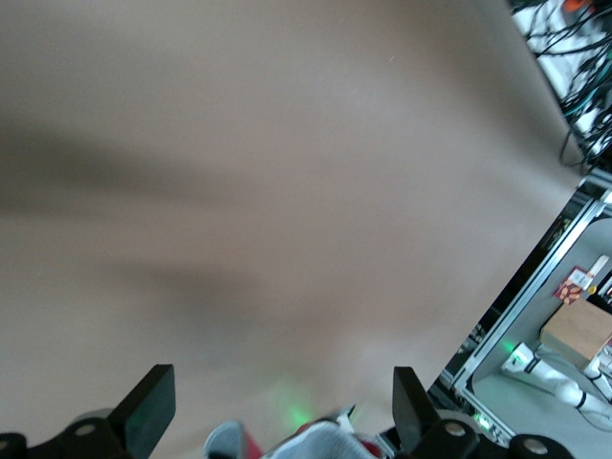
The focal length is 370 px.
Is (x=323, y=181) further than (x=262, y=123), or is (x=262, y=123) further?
(x=323, y=181)

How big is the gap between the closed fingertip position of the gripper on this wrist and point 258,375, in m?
0.534

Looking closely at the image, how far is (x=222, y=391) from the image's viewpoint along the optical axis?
614 mm

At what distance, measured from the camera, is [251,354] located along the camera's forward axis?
60.9cm

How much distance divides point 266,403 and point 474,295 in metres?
0.802

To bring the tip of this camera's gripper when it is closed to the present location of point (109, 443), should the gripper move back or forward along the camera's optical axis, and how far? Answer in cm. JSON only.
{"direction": "back", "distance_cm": 6.7}

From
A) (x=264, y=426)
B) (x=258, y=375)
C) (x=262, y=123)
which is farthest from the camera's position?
(x=264, y=426)

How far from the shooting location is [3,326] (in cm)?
34.0

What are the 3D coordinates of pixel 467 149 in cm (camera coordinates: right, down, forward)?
(29.0, -15.4, 67.8)

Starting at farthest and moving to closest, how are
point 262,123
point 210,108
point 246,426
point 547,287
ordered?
point 547,287, point 246,426, point 262,123, point 210,108

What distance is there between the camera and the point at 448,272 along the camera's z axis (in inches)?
37.41

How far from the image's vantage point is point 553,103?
79.7 centimetres

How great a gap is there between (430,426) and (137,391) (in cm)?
9.7

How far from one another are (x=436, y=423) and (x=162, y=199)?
0.331 meters

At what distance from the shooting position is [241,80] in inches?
13.87

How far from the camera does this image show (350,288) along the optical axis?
691 mm

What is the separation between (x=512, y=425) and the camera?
2.030 metres

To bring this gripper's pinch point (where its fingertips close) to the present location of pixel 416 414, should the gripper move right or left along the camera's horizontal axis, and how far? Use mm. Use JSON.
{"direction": "right", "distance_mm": 44}

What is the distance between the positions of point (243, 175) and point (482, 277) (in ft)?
3.249

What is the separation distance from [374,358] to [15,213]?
0.846m

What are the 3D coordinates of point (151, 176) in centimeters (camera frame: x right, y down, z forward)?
(-14.9, -5.4, 35.0)

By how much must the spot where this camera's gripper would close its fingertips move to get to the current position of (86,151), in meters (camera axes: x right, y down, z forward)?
(-0.174, -0.130, 0.141)

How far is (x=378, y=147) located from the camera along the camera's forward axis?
0.525m

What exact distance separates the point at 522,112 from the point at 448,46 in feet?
1.075

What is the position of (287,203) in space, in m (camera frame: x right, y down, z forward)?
(-0.028, -0.039, 0.475)

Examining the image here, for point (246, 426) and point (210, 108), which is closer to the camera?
point (210, 108)

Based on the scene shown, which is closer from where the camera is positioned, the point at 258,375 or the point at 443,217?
the point at 258,375
